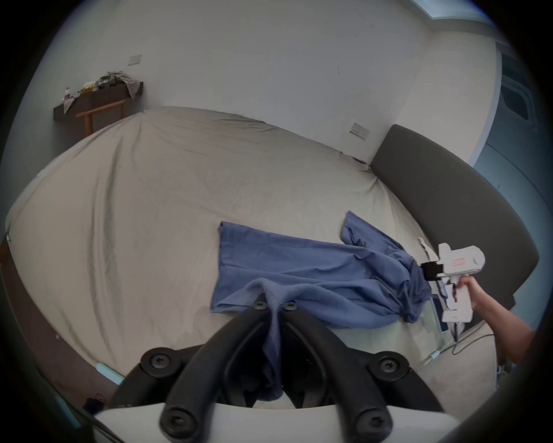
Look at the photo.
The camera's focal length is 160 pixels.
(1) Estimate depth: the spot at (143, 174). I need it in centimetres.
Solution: 34.1 centimetres.
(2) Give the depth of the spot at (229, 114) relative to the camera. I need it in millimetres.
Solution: I'd estimate 1092 millimetres.
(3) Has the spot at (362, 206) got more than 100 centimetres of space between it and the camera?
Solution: No
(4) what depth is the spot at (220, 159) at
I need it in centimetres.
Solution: 51.0 centimetres.
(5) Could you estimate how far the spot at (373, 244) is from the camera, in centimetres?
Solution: 41.5 centimetres, roughly.
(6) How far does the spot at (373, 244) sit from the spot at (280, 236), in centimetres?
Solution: Estimated: 28.9 centimetres.
